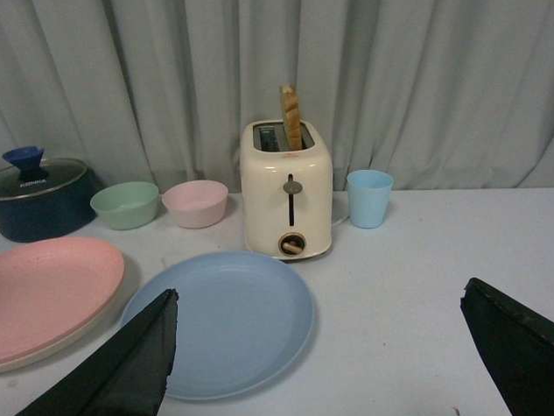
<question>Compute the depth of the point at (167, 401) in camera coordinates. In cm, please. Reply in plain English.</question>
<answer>The range from the camera to the point at (167, 401) is 34.0 centimeters.</answer>
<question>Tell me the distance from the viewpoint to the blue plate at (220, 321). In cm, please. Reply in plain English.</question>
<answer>The blue plate at (220, 321) appears at a camera distance of 42.5 centimeters.</answer>
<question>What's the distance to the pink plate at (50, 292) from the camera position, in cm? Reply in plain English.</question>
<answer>Measured from the camera, the pink plate at (50, 292) is 47.7 centimeters away.</answer>
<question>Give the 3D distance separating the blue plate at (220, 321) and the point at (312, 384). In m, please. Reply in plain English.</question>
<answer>As the crow flies, the blue plate at (220, 321) to the point at (312, 384) is 0.133 meters.</answer>
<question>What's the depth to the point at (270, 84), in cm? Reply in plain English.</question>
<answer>Seen from the camera, the point at (270, 84) lies at a depth of 60.0 centimeters.</answer>
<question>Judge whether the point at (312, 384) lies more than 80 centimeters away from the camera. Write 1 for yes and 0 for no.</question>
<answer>0</answer>
